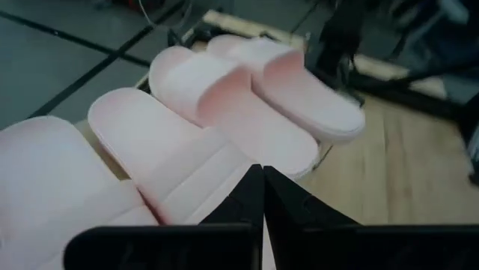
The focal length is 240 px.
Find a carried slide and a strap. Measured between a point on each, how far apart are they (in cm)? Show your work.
Carried slide: pixel (323, 112), depth ≈ 30.2 cm
Strap: pixel (191, 78), depth ≈ 28.1 cm
Difference across the image ≈ 16.4 cm
Depth difference = 30.2 - 28.1 = 2.1 cm
Straight-line distance = √(difference across the image² + depth difference²) = √(16.4² + 2.1²) = 16.5 cm
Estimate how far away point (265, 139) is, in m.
0.267
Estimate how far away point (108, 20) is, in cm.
222.7
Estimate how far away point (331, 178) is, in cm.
46.1
